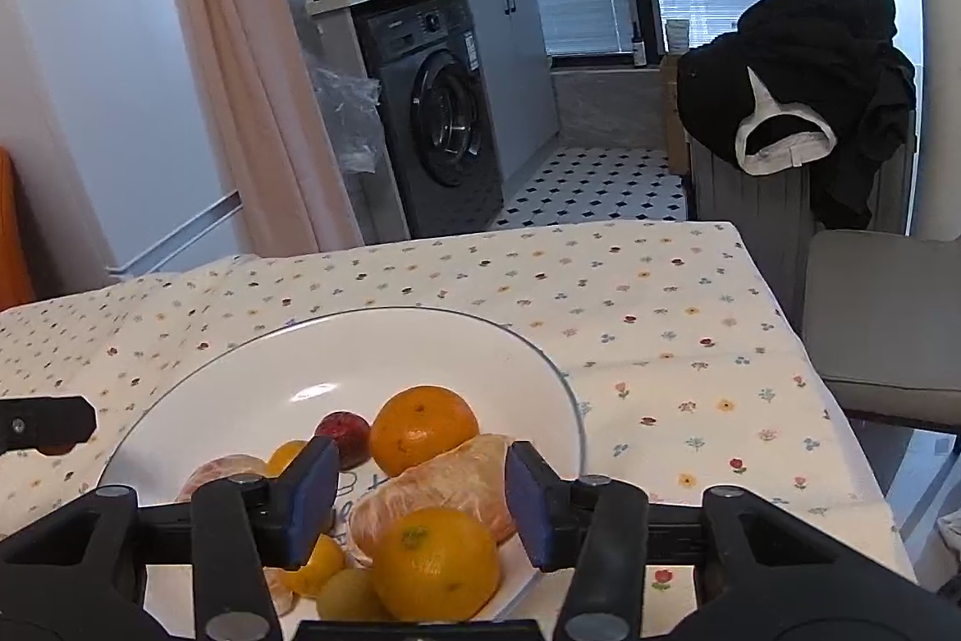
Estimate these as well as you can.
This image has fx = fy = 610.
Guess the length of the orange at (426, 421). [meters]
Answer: 0.042 meters
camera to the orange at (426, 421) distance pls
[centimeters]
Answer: 23.4 centimeters
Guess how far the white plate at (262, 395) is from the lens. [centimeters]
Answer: 29.5 centimeters
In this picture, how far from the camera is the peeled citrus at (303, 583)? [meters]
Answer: 0.197 meters
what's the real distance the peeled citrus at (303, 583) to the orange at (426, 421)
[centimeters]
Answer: 7.8 centimeters
